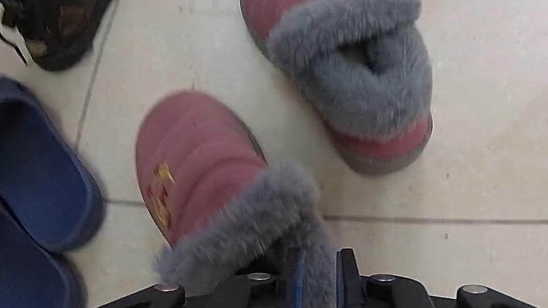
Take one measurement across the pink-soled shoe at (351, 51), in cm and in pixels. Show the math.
Actual size ≈ 8.6 cm
Opposite edges: (301, 90), (419, 0)
Size in pixels = √((419 − 301)² + (90 − 0)²) = 148 px
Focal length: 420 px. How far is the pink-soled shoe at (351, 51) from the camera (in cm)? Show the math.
Depth = focal length × actual size ÷ size in pixels = 420 × 8.6 ÷ 148 = 24.4 cm
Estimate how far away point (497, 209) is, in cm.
28.9
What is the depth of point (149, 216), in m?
0.280
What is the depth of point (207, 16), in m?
0.335
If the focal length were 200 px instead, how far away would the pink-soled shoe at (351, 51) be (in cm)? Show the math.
Depth = focal length × actual size ÷ size in pixels = 200 × 8.6 ÷ 148 = 11.6 cm
